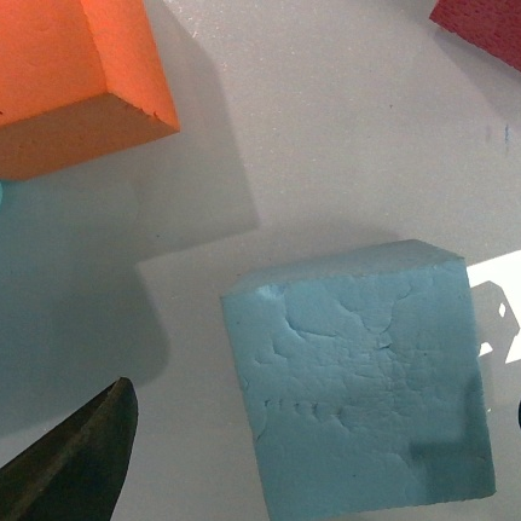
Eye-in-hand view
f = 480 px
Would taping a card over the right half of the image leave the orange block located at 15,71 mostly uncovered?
Yes.
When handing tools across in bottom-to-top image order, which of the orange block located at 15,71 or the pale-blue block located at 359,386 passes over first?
The pale-blue block.
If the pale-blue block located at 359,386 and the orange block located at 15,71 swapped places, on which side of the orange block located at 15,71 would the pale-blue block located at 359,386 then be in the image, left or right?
Left.
